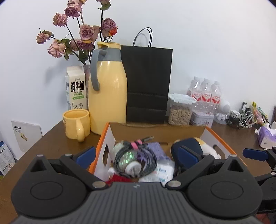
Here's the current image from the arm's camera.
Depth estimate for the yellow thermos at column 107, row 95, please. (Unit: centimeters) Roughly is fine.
It's about 39 cm away.
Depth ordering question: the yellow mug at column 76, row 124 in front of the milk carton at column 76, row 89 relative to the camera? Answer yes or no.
Yes.
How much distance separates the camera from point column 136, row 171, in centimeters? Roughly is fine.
Looks like 24 cm.
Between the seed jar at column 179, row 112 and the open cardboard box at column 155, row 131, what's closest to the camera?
It looks like the open cardboard box is nearer.
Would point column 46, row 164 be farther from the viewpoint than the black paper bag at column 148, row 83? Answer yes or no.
No.
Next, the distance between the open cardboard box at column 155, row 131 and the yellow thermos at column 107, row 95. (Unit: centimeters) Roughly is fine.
roughly 19 cm
